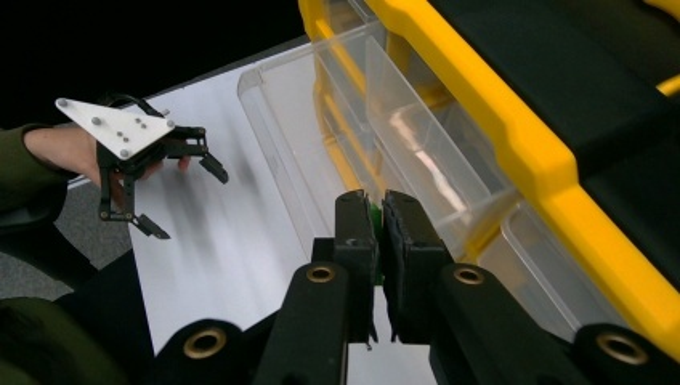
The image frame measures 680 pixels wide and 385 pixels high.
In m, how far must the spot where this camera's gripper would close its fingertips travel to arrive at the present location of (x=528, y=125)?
0.075

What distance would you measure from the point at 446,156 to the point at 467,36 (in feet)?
0.179

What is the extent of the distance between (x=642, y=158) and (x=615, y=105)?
0.90 inches

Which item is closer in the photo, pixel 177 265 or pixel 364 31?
pixel 364 31

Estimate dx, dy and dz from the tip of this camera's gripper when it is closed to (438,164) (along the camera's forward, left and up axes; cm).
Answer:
(6.9, -4.3, 2.3)

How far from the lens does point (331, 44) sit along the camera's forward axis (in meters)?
0.191

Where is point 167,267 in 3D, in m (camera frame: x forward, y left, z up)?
(0.442, 0.218, -0.094)

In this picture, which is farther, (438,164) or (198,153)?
(198,153)

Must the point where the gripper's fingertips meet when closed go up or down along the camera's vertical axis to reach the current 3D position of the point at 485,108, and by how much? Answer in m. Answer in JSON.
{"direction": "up", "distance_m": 0.043}

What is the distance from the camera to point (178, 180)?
0.498 m

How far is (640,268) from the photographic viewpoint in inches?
4.49

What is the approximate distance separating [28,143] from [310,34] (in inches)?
13.15

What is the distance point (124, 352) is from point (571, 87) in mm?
588

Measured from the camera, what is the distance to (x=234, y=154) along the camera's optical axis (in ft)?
1.680

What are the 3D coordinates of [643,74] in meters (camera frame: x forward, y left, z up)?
(0.152, -0.134, 0.052)

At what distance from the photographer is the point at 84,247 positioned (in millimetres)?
1182

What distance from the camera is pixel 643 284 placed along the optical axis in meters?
0.112

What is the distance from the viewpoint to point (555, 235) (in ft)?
0.423

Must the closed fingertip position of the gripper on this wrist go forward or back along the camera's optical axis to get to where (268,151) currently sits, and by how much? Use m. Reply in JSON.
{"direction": "forward", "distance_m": 0.052}

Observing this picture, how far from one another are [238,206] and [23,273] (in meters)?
1.197

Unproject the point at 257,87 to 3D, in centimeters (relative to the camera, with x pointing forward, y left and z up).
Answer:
(18.1, 4.2, 5.5)

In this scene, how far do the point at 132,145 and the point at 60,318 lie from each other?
0.292 metres

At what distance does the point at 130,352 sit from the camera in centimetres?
48.5

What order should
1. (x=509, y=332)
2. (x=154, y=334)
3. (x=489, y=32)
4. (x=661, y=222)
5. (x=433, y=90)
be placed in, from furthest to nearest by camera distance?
(x=154, y=334) → (x=433, y=90) → (x=489, y=32) → (x=661, y=222) → (x=509, y=332)

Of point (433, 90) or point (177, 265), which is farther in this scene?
point (177, 265)

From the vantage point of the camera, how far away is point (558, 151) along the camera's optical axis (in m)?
0.126

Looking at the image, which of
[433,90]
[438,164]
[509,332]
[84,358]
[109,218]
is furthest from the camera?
[84,358]
